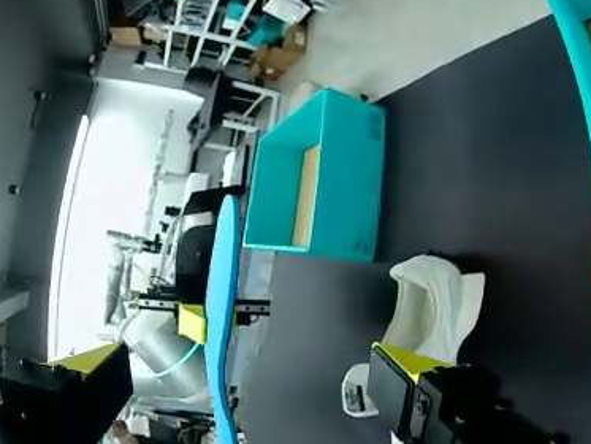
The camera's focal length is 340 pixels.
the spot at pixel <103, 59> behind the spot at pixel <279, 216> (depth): 3.27 meters
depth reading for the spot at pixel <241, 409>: 1.05 meters
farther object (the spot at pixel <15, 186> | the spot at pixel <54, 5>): the spot at pixel <15, 186>
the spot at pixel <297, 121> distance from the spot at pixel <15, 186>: 4.79 meters
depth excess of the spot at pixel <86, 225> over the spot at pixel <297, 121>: 3.43 meters
